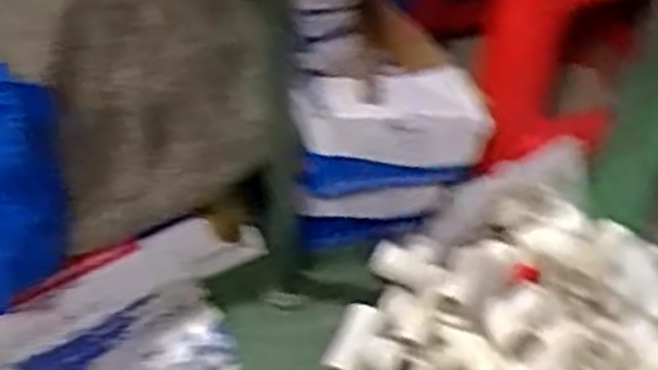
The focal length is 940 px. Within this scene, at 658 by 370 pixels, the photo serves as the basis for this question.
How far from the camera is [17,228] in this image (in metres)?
1.068

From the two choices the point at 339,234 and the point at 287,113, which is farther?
the point at 339,234

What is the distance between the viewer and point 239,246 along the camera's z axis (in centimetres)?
135.9

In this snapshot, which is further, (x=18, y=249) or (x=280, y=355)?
(x=280, y=355)

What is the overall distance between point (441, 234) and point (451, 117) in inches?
9.28

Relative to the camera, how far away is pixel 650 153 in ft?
5.023

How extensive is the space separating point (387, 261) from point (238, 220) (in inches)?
8.75

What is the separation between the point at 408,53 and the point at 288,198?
1.087 feet

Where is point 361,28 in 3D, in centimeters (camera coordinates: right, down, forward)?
(5.1, -24.5, 146.6)

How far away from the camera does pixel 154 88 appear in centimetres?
114.2

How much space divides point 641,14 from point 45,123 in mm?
887

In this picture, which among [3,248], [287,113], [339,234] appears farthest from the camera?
[339,234]

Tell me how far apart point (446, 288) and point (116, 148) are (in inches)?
19.86

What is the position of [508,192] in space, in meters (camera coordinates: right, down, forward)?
(0.270, 0.010, 1.425)

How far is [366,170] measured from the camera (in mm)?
1280

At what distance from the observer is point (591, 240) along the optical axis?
1359mm

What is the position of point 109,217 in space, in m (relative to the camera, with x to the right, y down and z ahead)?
(-0.280, 0.042, 1.189)

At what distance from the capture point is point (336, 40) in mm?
1460

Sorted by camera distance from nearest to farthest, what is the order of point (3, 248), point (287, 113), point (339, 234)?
1. point (3, 248)
2. point (287, 113)
3. point (339, 234)

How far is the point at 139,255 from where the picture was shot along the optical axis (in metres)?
1.315

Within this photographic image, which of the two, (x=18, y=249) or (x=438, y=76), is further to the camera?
(x=438, y=76)

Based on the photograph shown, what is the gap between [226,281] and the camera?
1.341 meters

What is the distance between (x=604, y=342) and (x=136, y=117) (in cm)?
68.2
